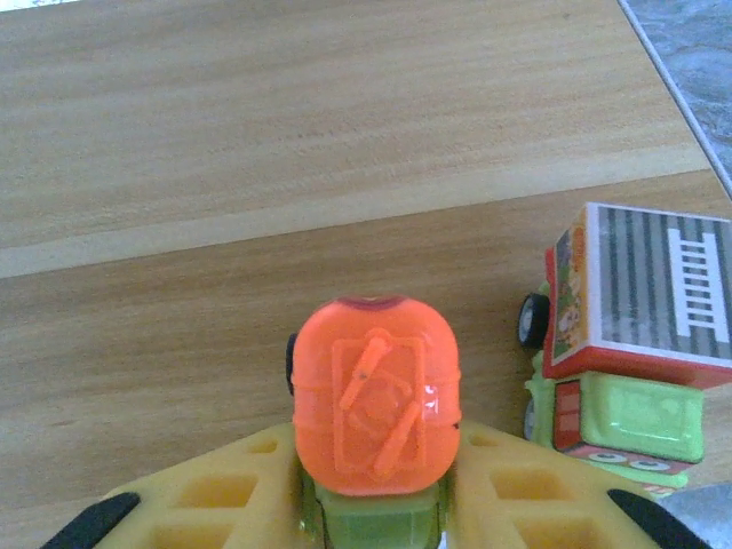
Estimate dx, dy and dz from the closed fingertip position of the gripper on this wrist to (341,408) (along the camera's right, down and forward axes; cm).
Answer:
(-0.5, -1.6, -2.9)

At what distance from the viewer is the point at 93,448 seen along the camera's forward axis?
0.104 metres

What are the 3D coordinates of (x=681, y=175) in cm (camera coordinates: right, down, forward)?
(8.9, -2.8, 12.6)

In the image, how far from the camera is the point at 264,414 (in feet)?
0.345

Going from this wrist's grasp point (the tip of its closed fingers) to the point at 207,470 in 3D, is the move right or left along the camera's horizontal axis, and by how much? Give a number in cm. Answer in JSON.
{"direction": "left", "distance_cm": 2.7}

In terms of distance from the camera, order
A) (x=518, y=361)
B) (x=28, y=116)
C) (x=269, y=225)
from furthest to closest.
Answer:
(x=28, y=116), (x=269, y=225), (x=518, y=361)

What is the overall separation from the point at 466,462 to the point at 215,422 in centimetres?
6.2

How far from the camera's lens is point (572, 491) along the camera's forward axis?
6.3cm

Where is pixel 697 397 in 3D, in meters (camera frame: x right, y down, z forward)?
(0.056, 0.021, 0.075)

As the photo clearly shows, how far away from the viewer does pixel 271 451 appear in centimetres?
7.9

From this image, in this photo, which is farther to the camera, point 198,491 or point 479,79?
point 479,79

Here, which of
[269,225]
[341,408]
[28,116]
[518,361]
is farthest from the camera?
[28,116]

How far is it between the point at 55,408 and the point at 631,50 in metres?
0.199

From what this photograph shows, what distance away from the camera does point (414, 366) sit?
65 mm

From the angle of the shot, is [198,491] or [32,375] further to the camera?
[32,375]

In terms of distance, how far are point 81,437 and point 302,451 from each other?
0.233 ft

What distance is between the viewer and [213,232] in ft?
0.414

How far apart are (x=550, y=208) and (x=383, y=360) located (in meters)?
0.083

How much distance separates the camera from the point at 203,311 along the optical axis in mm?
117

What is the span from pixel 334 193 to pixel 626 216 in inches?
2.99

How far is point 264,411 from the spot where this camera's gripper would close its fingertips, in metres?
0.028

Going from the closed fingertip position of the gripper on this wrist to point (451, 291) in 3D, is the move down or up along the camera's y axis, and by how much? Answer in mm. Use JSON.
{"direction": "up", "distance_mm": 31}

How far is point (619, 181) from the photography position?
12.6 cm

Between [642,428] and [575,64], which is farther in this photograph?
[575,64]

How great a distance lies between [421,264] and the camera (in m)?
0.119

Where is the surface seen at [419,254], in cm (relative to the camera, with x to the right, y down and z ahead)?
(1.4, -0.6, 12.0)

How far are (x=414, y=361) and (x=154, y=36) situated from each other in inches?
6.40
